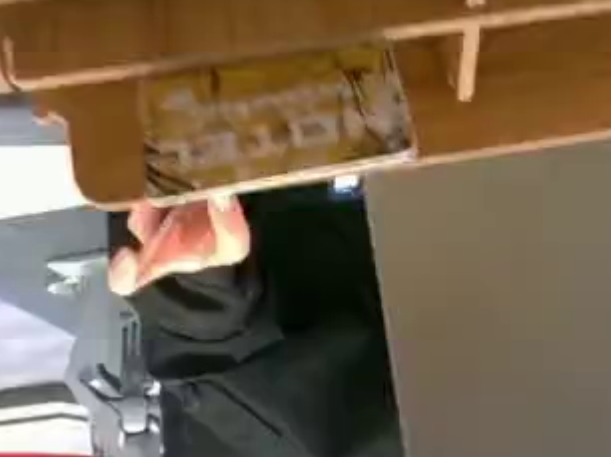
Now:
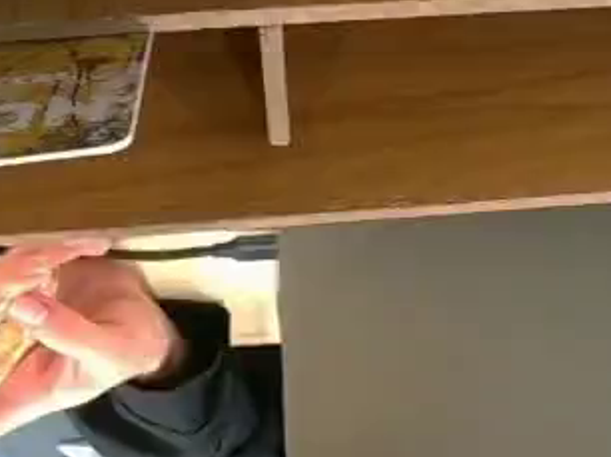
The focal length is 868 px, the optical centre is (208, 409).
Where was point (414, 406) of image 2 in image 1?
[484, 235]
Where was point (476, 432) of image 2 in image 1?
[538, 253]
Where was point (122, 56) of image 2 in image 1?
[377, 66]
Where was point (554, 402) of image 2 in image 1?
[602, 221]
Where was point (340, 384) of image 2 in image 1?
[420, 222]
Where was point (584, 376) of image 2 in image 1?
out of view
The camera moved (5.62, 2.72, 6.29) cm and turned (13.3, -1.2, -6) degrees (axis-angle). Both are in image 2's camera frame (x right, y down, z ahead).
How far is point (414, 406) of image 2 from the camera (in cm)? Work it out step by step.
Same point in image 1: (484, 235)
Lens distortion: small
Without the rotation = (484, 235) rotated by (-13.3, 1.2, 6) degrees = (506, 468)
Disparity in x = 506 - 414 = 92 px
Pixels from centre = 506 - 208 = 298 px
Depth = (focal length * move right - pixels from centre * move ahead) / disparity = (868 * 5.62 - 298 * 6.29) / 92 = (4878.16 - 1874.42) / 92 = 3003.74 / 92 = 32.6 cm
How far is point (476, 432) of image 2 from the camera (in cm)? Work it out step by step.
Same point in image 1: (538, 253)
Lens distortion: small
Without the rotation = (538, 253) rotated by (-13.3, 1.2, 6) degrees = (560, 492)
Disparity in x = 560 - 476 = 84 px
Pixels from centre = 560 - 208 = 352 px
Depth = (focal length * move right - pixels from centre * move ahead) / disparity = (868 * 5.62 - 352 * 6.29) / 84 = (4878.16 - 2214.08) / 84 = 2664.08 / 84 = 31.7 cm
